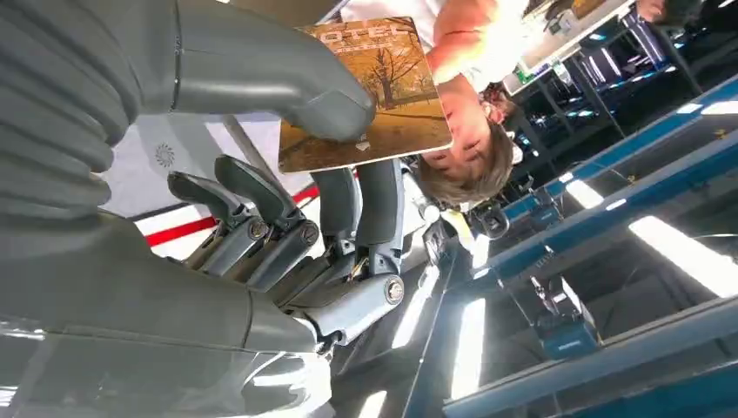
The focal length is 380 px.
Measured from the camera, the farther of pixel (469, 235) and pixel (166, 144) is pixel (469, 235).
Between pixel (566, 115) and pixel (607, 357), the greater distance from the camera belongs to pixel (566, 115).
Of pixel (145, 129) and pixel (583, 337), the more distant from the viewpoint is pixel (583, 337).
The distance of pixel (469, 235) from pixel (549, 372) is about 0.86m.
Going straight from pixel (607, 357) to pixel (583, 337) covers 0.18m.
